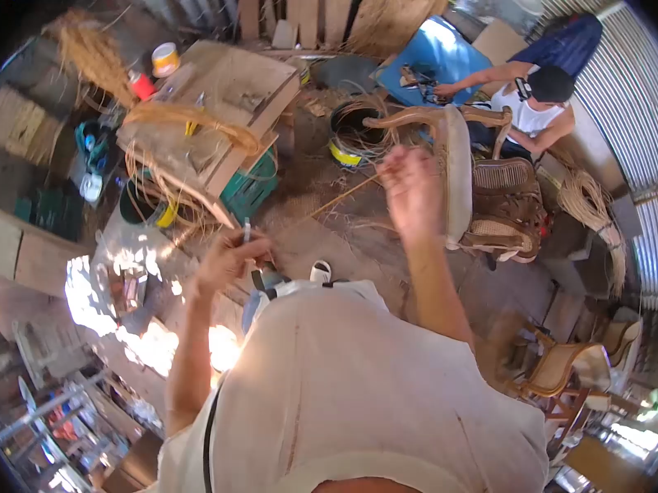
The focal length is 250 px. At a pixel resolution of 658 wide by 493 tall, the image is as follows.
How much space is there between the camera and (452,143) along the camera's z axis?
0.83 meters

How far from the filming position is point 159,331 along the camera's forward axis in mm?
1324

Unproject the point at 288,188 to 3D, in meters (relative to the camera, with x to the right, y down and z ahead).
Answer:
(-0.237, -0.343, 1.455)

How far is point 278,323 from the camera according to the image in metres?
0.31

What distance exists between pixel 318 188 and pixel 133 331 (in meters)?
1.64

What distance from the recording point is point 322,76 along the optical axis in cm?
151.1

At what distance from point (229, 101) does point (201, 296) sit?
1.981ft

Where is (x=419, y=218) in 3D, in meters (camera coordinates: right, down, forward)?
(0.126, -0.040, 0.336)

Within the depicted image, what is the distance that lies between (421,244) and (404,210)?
0.06 meters

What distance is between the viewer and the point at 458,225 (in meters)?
0.81

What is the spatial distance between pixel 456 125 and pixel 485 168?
520 millimetres

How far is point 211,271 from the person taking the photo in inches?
13.45

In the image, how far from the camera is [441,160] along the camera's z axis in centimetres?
85.4

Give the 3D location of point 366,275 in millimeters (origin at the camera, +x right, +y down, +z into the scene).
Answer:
(218, 169, 1441)

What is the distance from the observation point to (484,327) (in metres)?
1.49

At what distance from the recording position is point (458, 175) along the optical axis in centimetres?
82.1
